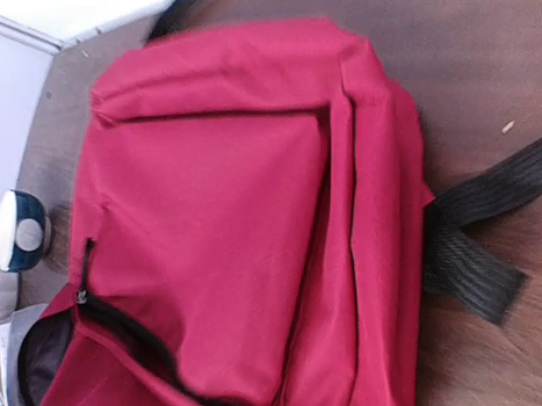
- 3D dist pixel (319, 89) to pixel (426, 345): 0.141m
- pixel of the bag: (228, 217)
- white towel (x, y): not in this picture
